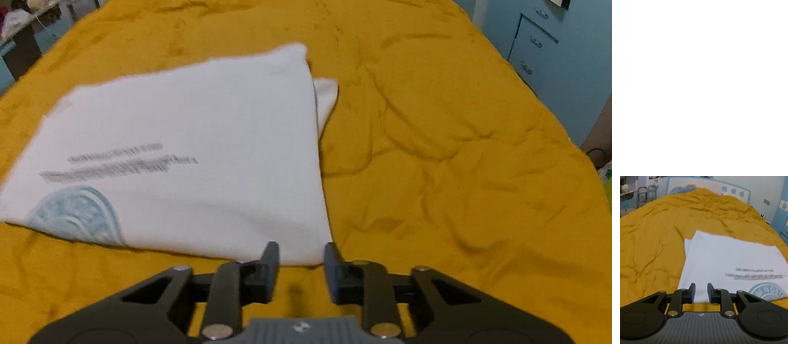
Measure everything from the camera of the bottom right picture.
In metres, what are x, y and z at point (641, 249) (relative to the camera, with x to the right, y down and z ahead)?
(-0.228, -0.041, 0.301)

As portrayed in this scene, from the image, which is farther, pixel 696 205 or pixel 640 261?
pixel 696 205

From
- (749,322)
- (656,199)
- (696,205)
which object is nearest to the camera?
(749,322)

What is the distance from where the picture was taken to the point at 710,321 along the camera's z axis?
53 millimetres

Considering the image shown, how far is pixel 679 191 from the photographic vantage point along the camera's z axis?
1078mm

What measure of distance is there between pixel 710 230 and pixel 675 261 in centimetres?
29.0

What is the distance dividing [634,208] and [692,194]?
1.087 metres

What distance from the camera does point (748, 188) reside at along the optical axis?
1312 millimetres

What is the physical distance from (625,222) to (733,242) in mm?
662

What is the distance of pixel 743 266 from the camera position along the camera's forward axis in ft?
0.999

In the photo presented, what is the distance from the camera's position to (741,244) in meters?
0.425

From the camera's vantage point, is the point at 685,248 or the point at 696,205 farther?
the point at 696,205

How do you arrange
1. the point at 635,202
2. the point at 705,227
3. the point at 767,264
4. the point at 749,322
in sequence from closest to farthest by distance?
the point at 749,322, the point at 767,264, the point at 705,227, the point at 635,202

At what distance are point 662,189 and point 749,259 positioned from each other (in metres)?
1.940

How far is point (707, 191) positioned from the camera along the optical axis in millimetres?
1144

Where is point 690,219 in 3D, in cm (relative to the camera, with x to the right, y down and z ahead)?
(-8.5, -26.5, 59.2)

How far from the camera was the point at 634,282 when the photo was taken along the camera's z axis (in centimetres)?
19.9

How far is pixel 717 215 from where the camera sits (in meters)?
0.744

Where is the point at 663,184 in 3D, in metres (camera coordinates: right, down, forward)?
(-0.753, -1.456, 1.292)

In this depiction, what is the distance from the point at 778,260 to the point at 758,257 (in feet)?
0.527

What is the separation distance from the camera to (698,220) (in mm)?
602

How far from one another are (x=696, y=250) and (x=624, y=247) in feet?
0.959

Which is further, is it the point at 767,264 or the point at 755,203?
the point at 755,203
